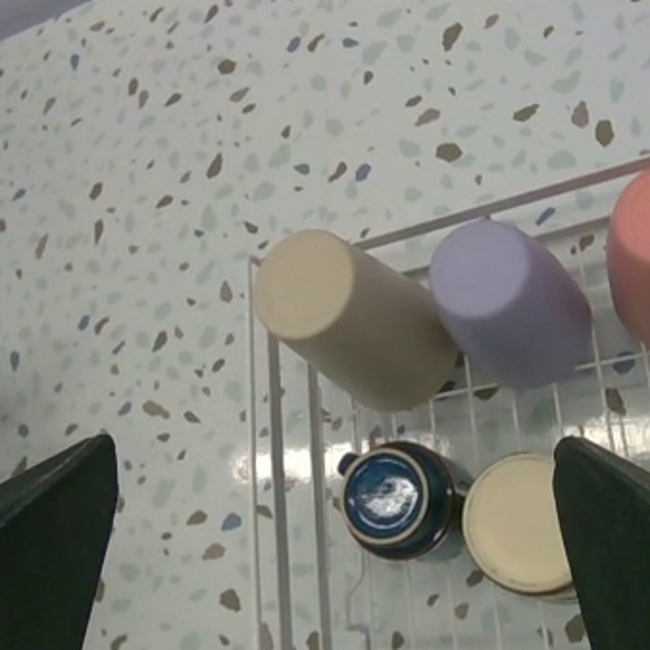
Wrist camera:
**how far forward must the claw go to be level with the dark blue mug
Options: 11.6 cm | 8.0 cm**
11.6 cm

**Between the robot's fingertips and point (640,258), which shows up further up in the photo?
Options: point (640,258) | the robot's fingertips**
point (640,258)

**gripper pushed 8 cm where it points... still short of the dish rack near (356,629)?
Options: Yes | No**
Yes

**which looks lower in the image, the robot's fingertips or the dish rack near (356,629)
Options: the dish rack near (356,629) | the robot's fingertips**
the dish rack near (356,629)

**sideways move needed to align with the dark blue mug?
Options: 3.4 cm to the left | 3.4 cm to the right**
3.4 cm to the right

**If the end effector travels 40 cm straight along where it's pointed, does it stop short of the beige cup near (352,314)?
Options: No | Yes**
No

